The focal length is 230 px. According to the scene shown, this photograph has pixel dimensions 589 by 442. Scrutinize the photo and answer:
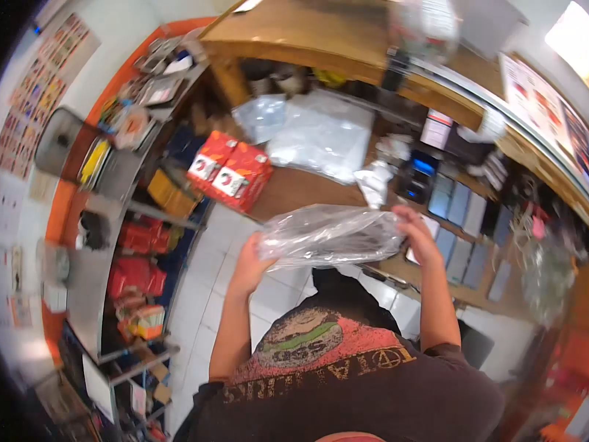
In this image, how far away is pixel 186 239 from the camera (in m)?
1.566

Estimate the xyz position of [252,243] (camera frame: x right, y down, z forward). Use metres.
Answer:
(-0.085, 0.045, 0.449)

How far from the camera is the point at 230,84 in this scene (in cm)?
69.8

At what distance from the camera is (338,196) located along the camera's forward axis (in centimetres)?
72.2

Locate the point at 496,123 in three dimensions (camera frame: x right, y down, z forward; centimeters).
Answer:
(42.1, -20.8, 30.2)

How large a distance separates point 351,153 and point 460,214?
45.0 cm

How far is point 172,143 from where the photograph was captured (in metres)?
1.431

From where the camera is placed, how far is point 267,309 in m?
1.283

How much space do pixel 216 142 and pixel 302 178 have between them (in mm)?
312

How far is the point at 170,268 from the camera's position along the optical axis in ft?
5.081

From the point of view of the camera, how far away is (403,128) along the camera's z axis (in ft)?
2.325

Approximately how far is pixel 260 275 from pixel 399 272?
18.40 inches

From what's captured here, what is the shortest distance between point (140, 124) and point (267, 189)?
69.1 centimetres

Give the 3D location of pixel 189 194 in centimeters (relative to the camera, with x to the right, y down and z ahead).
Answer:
(-72.0, -17.4, 142.2)

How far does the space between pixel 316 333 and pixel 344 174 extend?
0.539 meters

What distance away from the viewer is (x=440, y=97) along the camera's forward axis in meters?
0.343

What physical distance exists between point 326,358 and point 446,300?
1.004 ft

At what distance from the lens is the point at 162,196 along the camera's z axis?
1.375 meters

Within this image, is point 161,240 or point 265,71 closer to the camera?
point 265,71
